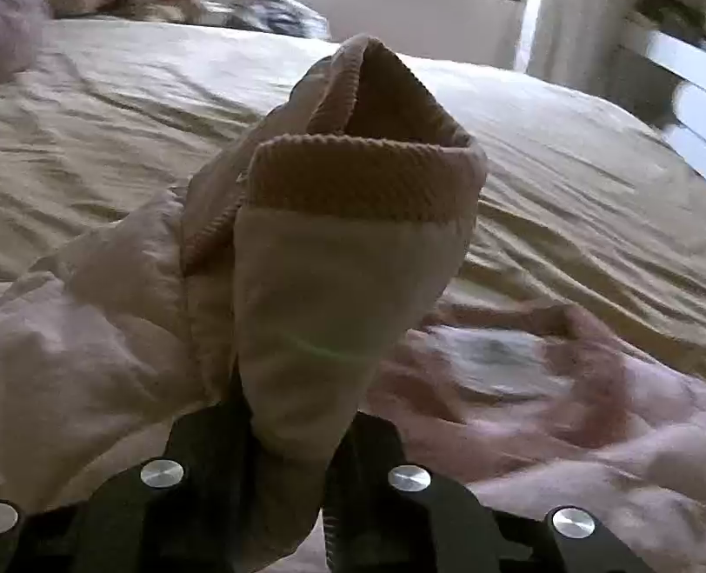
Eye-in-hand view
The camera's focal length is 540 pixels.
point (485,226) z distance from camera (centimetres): 61.1
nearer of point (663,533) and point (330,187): point (330,187)
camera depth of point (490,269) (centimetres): 53.1
